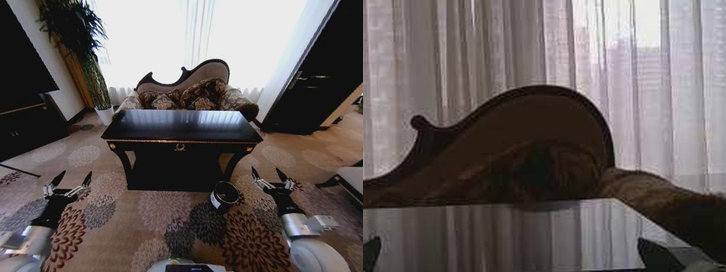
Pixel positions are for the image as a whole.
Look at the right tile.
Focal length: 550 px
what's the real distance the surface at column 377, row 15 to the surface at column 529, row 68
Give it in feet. 2.7
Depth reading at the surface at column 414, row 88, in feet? 9.1
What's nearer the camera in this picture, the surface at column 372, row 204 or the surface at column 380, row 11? surface at column 372, row 204
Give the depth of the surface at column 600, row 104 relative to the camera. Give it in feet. 9.5
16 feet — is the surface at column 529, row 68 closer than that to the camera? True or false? True
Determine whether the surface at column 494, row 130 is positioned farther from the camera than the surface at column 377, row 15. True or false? False
